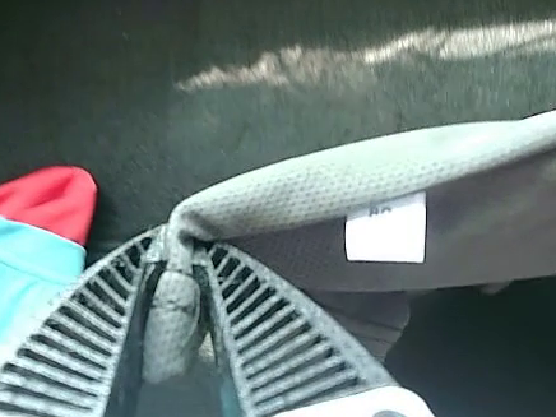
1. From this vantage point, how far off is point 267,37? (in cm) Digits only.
36.5
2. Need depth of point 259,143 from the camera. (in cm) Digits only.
35.6
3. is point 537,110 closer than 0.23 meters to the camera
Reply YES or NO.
NO
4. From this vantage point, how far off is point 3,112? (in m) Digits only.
0.383
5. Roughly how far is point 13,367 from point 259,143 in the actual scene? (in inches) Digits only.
10.9
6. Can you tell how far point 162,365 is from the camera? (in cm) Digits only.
12.0
